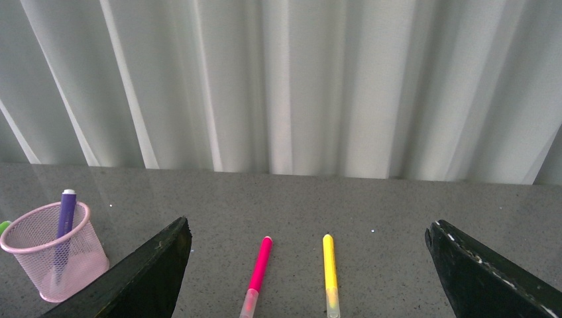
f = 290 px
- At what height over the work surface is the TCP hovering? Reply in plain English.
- The tips are 25.7 centimetres up.
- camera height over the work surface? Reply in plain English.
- It's 32.5 centimetres up.
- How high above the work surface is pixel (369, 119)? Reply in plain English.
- Its height is 13.0 centimetres.
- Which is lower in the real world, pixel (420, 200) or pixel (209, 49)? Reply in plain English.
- Pixel (420, 200) is lower.
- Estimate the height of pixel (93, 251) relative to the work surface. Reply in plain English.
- Its height is 5.0 centimetres.
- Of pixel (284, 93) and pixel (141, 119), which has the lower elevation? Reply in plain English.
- It's pixel (141, 119).
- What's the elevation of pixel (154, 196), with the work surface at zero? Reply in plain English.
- Its height is 0.0 centimetres.
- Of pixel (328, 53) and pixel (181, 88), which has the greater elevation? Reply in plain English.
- It's pixel (328, 53).
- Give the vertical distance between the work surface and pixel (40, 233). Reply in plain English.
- Its height is 7.7 centimetres.
